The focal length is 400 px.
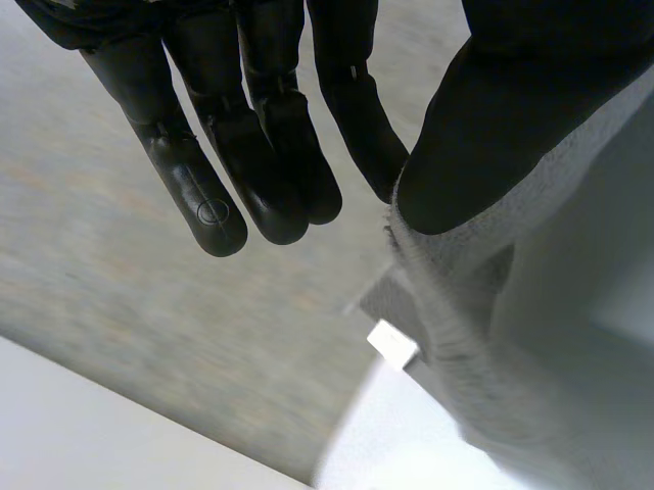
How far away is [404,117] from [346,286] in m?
0.28

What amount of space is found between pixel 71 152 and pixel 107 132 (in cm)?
6.0

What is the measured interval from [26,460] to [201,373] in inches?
8.88

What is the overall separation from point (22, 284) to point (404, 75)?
0.65 meters

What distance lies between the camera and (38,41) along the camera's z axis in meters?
0.56

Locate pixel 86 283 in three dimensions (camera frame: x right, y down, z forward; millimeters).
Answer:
(-358, 52, 591)

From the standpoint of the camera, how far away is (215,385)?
619mm

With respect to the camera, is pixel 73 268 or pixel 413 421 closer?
pixel 413 421

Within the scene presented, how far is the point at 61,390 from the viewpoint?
561 mm

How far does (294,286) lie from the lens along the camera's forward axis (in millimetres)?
619

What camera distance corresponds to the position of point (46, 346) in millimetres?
592

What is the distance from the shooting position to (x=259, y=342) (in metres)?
0.62

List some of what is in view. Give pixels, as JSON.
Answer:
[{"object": "small white label", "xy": [394, 344]}]

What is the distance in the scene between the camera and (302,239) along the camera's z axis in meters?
0.61

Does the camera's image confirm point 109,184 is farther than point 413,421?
Yes

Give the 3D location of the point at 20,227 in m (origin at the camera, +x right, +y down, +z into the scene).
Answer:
(-0.446, -0.031, 0.577)

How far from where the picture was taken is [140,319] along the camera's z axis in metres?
0.60
